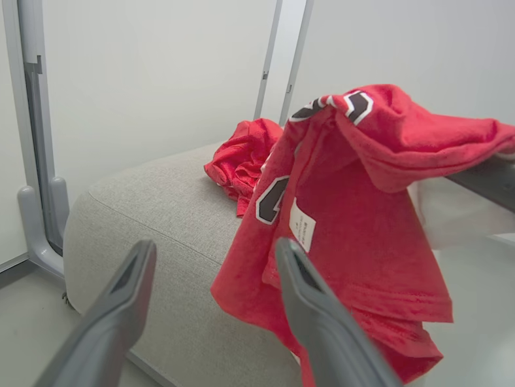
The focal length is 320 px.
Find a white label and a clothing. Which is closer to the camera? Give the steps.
White label: at (302, 223), depth ~ 22.7 cm
Clothing: at (363, 143), depth ~ 15.6 cm
Compare the depths: 15.6 < 22.7
Closer to the camera: clothing
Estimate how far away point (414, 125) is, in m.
0.159
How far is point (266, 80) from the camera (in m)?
1.486
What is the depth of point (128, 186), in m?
0.515
